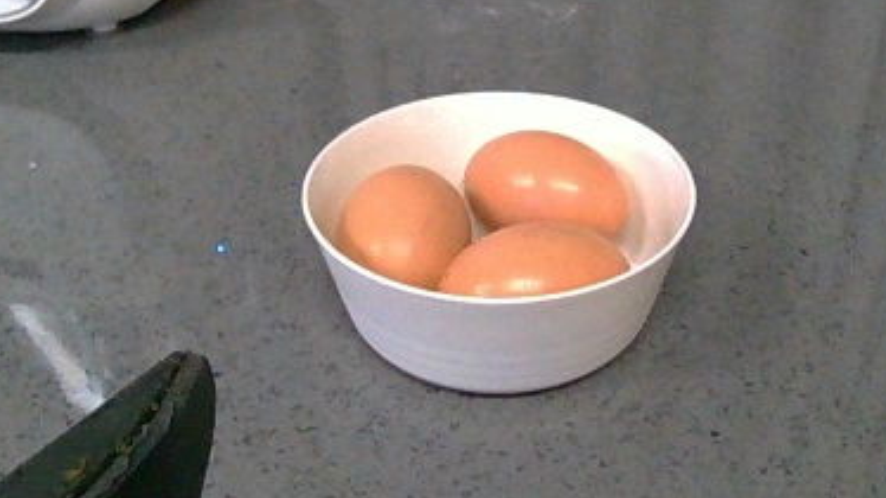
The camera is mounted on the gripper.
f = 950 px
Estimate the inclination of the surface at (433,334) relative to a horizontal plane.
approximately 74°
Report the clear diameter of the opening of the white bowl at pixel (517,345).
approximately 0.110 m
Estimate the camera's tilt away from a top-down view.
approximately 55°
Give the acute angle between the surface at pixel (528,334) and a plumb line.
approximately 16°
